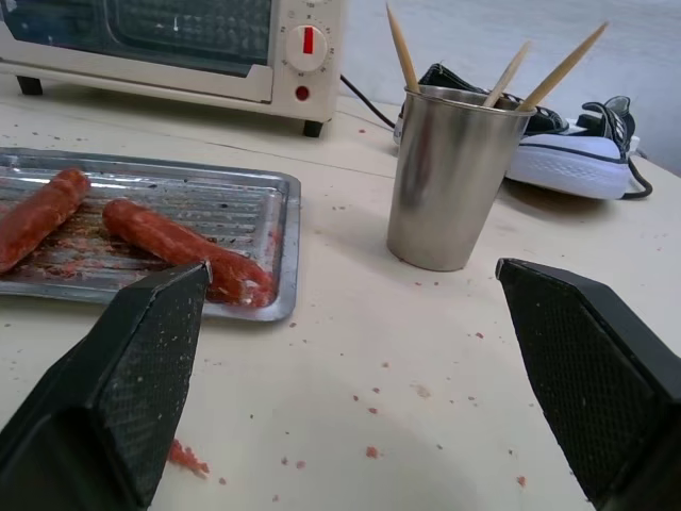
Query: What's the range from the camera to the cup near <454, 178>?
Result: I'd say 213 mm.
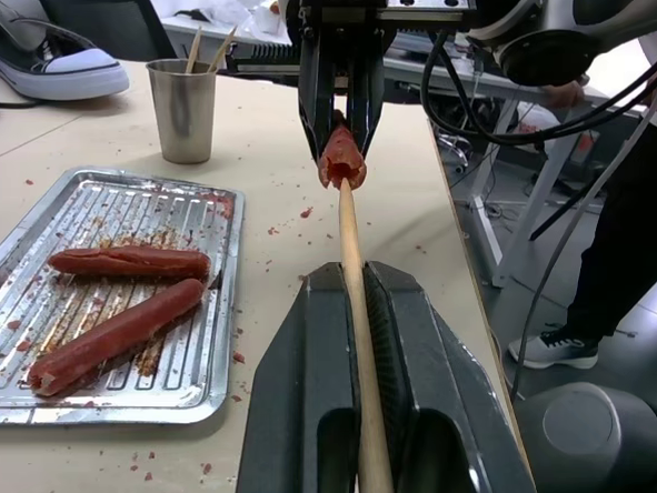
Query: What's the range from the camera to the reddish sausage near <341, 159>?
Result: I'd say 151 mm.
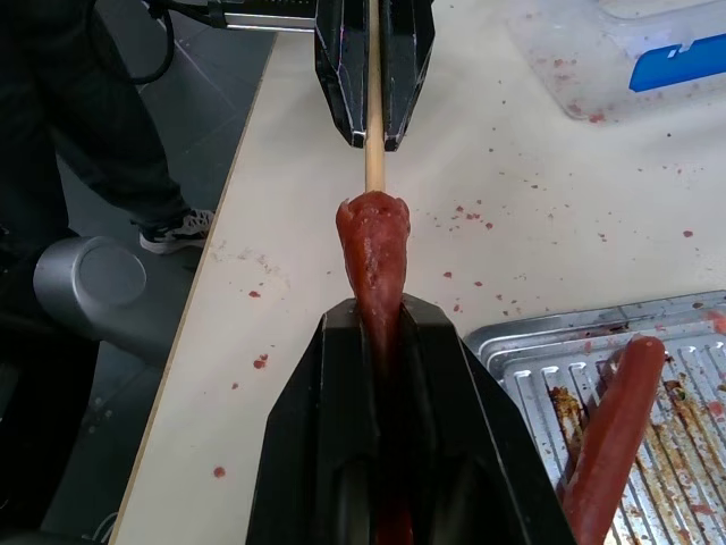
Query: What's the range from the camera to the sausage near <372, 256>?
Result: I'd say 87 mm.
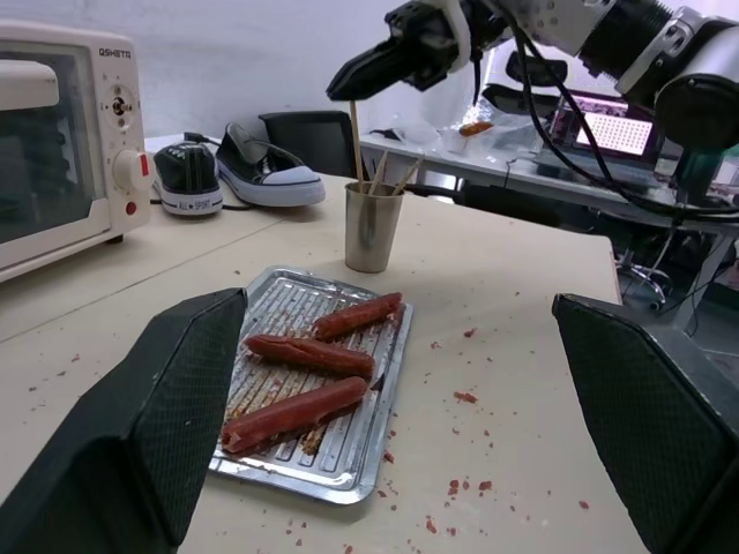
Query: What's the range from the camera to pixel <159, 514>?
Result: I'd say 65 mm.
